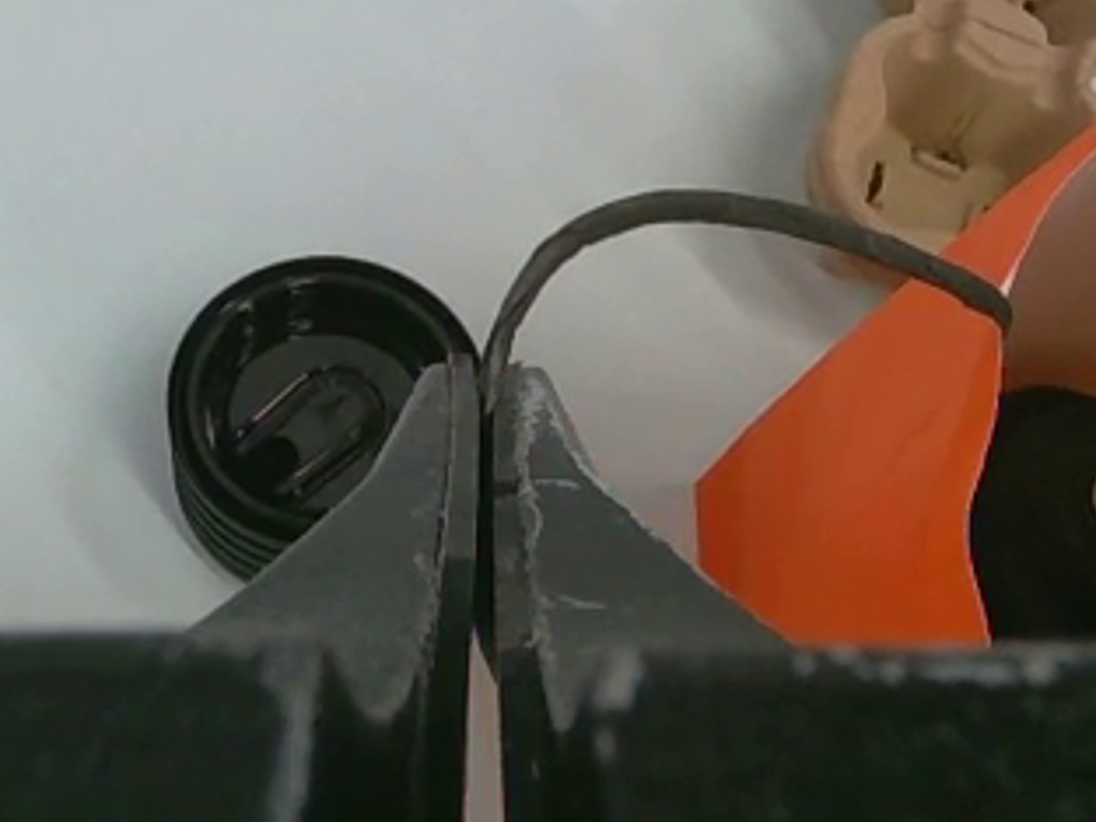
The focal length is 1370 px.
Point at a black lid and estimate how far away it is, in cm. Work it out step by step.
Location: (299, 365)
Endpoints: (179, 497), (402, 274)
Span in pixels = √((402 - 179)² + (497 - 274)²) = 315 px
Physical span ≈ 9.1 cm
Depth = focal length · physical span / span in pixels = 1370 · 9.1 / 315 = 39.6 cm
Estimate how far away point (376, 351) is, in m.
0.418
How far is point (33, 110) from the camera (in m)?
0.484
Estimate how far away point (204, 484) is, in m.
0.371
